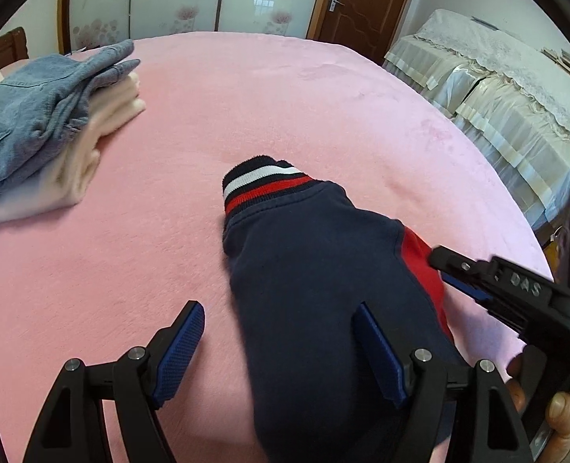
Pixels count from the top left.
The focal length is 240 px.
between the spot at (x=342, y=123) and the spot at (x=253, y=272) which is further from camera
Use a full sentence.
Of the spot at (x=342, y=123) and the spot at (x=253, y=272), the camera is farther from the spot at (x=342, y=123).
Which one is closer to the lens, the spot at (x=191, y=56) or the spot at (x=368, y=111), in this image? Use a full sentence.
For the spot at (x=191, y=56) versus the spot at (x=368, y=111), closer to the camera is the spot at (x=368, y=111).
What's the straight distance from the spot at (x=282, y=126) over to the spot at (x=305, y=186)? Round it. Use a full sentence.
The 3D distance between the spot at (x=282, y=126) and the spot at (x=305, y=186) comes to 7 inches.
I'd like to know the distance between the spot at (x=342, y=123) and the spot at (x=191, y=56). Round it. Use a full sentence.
The 3D distance between the spot at (x=342, y=123) and the spot at (x=191, y=56) comes to 20 inches.
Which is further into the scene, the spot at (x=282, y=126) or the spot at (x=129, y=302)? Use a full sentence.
Of the spot at (x=282, y=126) and the spot at (x=129, y=302), the one with the larger depth is the spot at (x=282, y=126).
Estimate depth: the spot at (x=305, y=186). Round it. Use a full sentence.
The spot at (x=305, y=186) is at a depth of 6 inches.
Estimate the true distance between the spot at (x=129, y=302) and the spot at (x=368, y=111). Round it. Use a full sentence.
The distance of the spot at (x=129, y=302) from the spot at (x=368, y=111) is about 19 inches.
